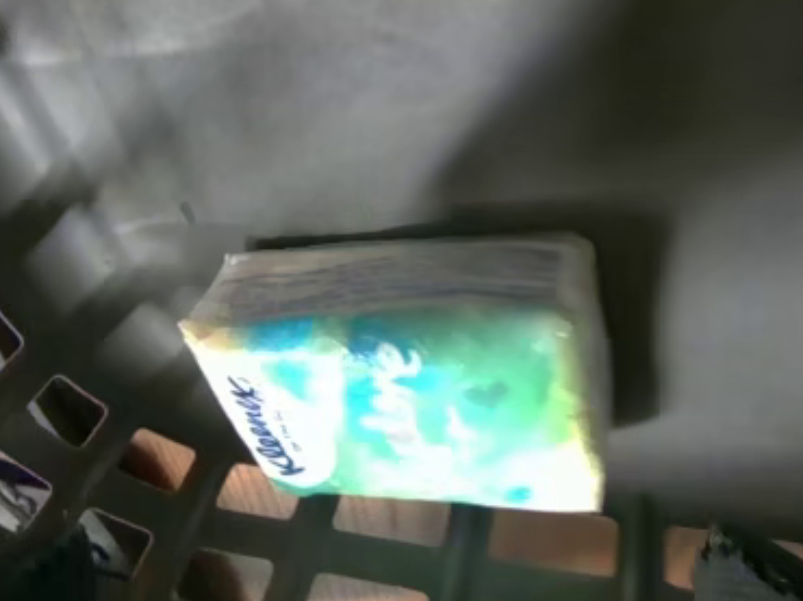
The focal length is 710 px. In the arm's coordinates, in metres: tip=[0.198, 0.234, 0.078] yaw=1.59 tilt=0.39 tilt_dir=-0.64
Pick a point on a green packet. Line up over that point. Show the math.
Green packet: at (404, 359)
Going straight down, the gripper lands at: (433, 374)
Error right in the picture ≈ -0.006 m
Error up in the picture ≈ 0.002 m
Picture right, in the arm's axes = (cos(yaw), sin(yaw)) = (cos(1.59), sin(1.59)) = (-0.019, 1.000)
Picture up, in the arm's axes = (-sin(yaw), cos(yaw)) = (-1.000, -0.019)
Move = error right × picture right + error up × picture up = -0.006 × (-0.019, 1.000) + 0.002 × (-1.000, -0.019) = (-0.002, -0.006) m
Goal = tip + move = (0.198, 0.234) + (-0.002, -0.006) = (0.196, 0.228) m
Distance to move = √((-0.002)² + (-0.006)²) = 0.006 m
Lined up before the move (within 0.02 m)? 0.006 < 0.02, so yes
